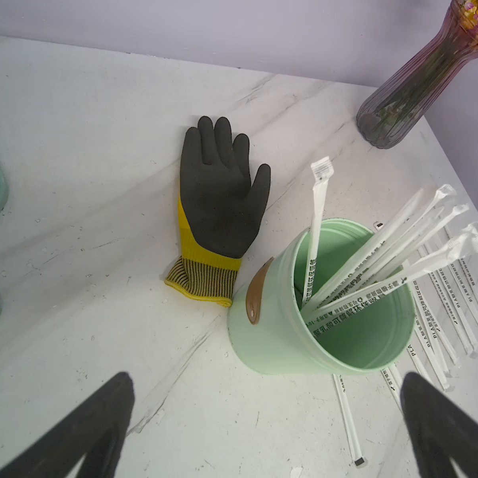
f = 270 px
Question: Please check if the fingers are aligned to the mint-green storage container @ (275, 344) within 1 inch.
Answer: No

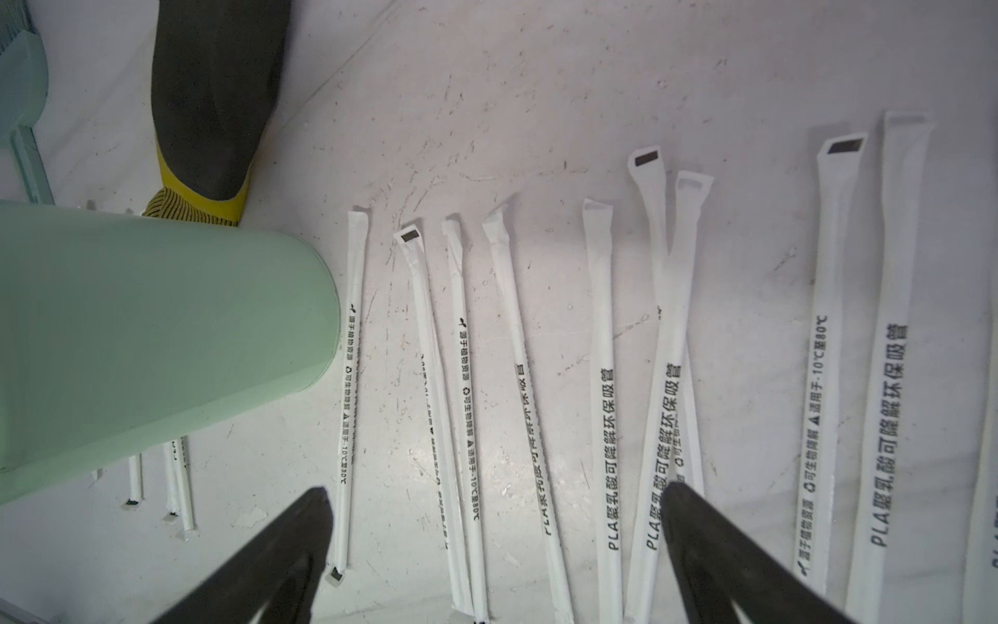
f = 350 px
Question: Please check if the fingers are aligned to the mint-green cup within 2 inches.
Answer: No

